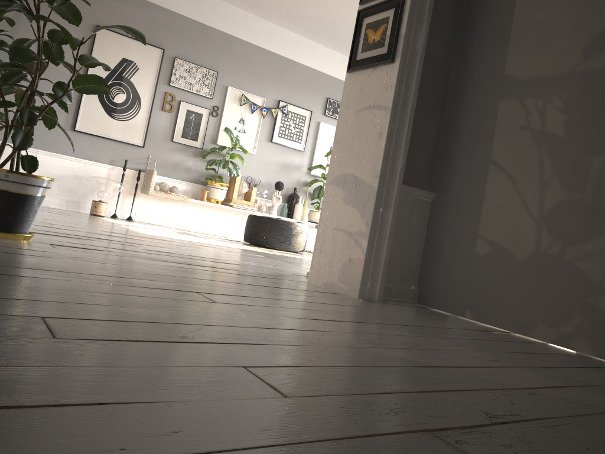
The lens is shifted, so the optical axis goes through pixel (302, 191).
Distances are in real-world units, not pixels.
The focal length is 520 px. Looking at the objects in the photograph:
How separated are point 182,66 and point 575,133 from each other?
17.1 ft

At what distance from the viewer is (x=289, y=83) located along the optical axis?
24.5 feet

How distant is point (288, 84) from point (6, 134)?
5394mm

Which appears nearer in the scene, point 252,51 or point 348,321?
point 348,321

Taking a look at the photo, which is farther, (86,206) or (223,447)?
(86,206)

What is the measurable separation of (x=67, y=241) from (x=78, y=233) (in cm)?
63

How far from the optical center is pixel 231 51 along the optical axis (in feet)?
22.7

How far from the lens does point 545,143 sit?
2.35 metres

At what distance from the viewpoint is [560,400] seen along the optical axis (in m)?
1.21

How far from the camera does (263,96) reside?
7226 millimetres

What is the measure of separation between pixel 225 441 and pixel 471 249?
6.94 ft

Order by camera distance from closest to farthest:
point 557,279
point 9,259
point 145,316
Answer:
1. point 145,316
2. point 9,259
3. point 557,279

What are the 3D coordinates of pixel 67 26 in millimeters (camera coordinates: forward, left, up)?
(5785, 2606, 1825)

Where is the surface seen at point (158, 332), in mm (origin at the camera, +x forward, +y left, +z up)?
(1139, 314, -308)

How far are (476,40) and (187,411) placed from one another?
8.46 ft

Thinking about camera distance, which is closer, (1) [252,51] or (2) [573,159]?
(2) [573,159]

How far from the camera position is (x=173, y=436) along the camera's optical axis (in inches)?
25.3

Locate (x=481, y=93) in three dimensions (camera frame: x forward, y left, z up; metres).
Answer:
(2.69, -0.92, 0.51)

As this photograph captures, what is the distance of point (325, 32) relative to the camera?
23.7 feet

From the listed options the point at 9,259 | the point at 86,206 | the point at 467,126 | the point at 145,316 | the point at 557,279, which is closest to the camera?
the point at 145,316

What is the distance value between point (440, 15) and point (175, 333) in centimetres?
230

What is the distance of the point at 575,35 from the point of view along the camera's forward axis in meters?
2.33

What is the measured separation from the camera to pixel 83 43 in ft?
7.85
